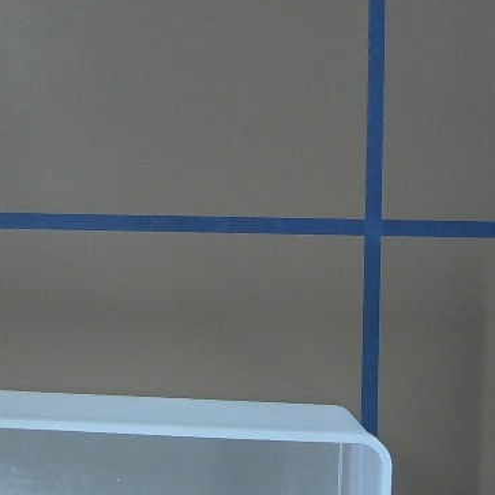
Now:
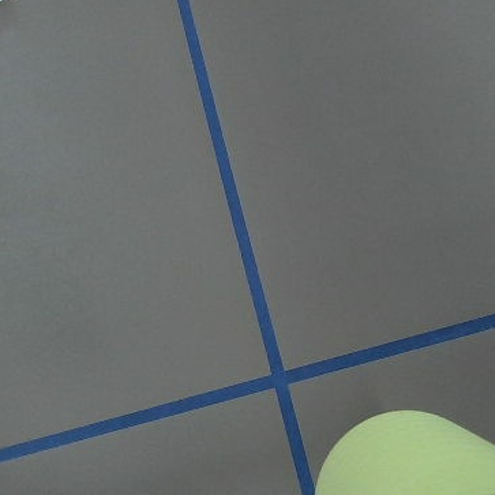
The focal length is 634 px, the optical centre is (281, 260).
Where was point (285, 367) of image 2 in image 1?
[384, 215]
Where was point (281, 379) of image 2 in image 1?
[375, 228]
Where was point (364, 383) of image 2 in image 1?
[473, 260]
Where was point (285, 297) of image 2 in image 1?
[408, 131]
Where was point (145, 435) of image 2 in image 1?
[190, 246]
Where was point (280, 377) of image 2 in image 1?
[374, 224]
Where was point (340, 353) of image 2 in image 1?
[454, 217]
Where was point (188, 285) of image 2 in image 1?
[290, 79]
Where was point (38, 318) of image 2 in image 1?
[84, 63]
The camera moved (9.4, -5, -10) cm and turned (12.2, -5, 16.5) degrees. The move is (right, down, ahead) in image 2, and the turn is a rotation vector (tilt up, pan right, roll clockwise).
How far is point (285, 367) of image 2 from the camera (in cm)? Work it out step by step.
In image 1: (384, 215)
Lens distortion: small
With the camera's turn undone = (384, 215) rotated by (-12.2, 5, -16.5) degrees = (444, 313)
Parallax in x = 444 − 285 = 159 px
Pixels from centre = 444 − 281 = 163 px
Depth = (focal length × move right − pixels from centre × move ahead) / parallax = (634 × 9.4 − 163 × (-10)) / 159 = (5959.6 − (-1630)) / 159 = 7589.6 / 159 = 47.7 cm
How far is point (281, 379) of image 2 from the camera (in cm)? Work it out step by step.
In image 1: (375, 228)
Lens distortion: small
With the camera's turn undone = (375, 228) rotated by (-12.2, 5, -16.5) degrees = (439, 328)
Parallax in x = 439 − 281 = 158 px
Pixels from centre = 439 − 281 = 158 px
Depth = (focal length × move right − pixels from centre × move ahead) / parallax = (634 × 9.4 − 158 × (-10)) / 158 = (5959.6 − (-1580)) / 158 = 7539.6 / 158 = 47.7 cm
